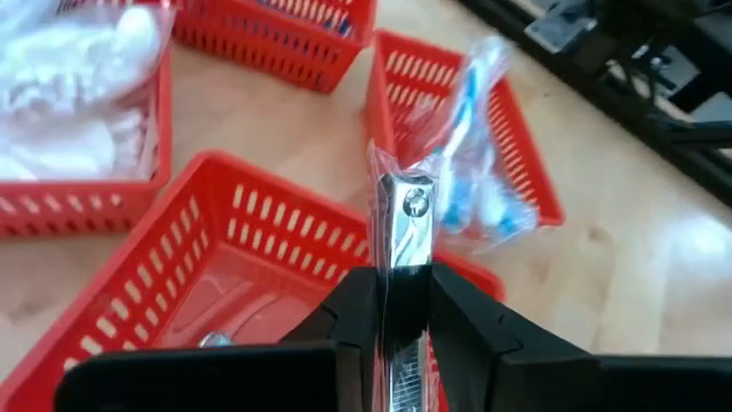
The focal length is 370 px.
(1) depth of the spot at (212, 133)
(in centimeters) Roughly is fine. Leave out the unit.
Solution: 24
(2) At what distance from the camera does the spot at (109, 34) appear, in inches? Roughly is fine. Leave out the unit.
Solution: 7
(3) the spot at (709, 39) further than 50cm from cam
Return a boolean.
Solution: true
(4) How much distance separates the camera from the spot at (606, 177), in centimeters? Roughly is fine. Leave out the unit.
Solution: 38
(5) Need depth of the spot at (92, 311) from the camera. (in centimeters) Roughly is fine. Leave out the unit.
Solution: 13
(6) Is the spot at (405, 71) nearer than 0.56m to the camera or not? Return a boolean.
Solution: true
